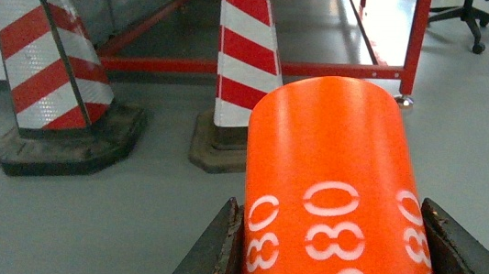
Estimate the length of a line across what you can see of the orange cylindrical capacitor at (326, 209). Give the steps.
True size ≈ 4.1 cm
Edges: (244, 209), (420, 209)
Size in the image = 420 - 244 = 176 px
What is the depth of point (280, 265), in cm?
7.4
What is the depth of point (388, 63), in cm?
176.5
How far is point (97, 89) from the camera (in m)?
1.070
